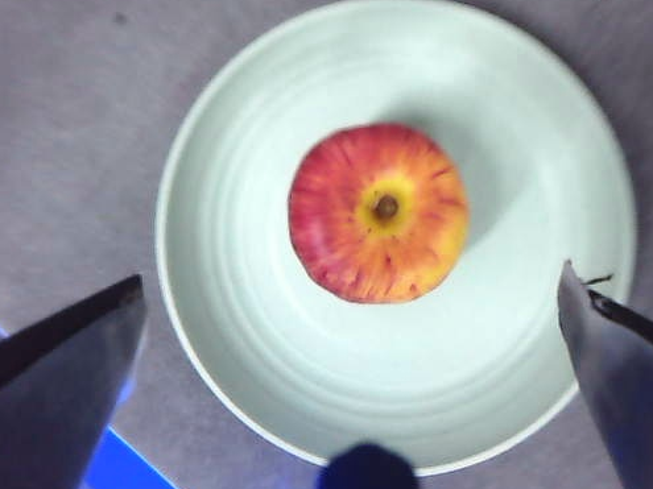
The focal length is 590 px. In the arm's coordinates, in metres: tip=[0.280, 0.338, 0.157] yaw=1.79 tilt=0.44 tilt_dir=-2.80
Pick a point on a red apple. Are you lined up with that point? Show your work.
Red apple: at (379, 211)
Going straight down, the gripper lands at: (368, 267)
Error right in the picture ≈ 0.003 m
Error up in the picture ≈ 0.020 m
Picture right, in the arm's axes = (cos(yaw), sin(yaw)) = (cos(1.79), sin(1.79)) = (-0.217, 0.976)
Picture up, in the arm's axes = (-sin(yaw), cos(yaw)) = (-0.976, -0.217)
Move = error right · picture right + error up · picture up = 0.003 · (-0.217, 0.976) + 0.020 · (-0.976, -0.217) = (-0.020, -0.001) m
Goal = tip + move = (0.280, 0.338) + (-0.020, -0.001) = (0.260, 0.337) m
Length of the move = √((-0.020)² + (-0.001)²) = 0.02002 m
Lined up (within 0.02 m)? 0.02002 ≥ 0.02, so no
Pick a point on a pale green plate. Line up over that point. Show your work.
Pale green plate: at (257, 127)
Going straight down, the gripper lands at: (368, 267)
Error right in the picture ≈ -0.053 m
Error up in the picture ≈ 0.059 m
Picture right, in the arm's axes = (cos(yaw), sin(yaw)) = (cos(1.79), sin(1.79)) = (-0.217, 0.976)
Picture up, in the arm's axes = (-sin(yaw), cos(yaw)) = (-0.976, -0.217)
Move = error right · picture right + error up · picture up = -0.053 · (-0.217, 0.976) + 0.059 · (-0.976, -0.217) = (-0.046, -0.065) m
Goal = tip + move = (0.280, 0.338) + (-0.046, -0.065) = (0.234, 0.273) m
Length of the move = √((-0.046)² + (-0.065)²) = 0.080 m
Lined up to begin with (within 0.02 m)? 0.080 ≥ 0.02, so no
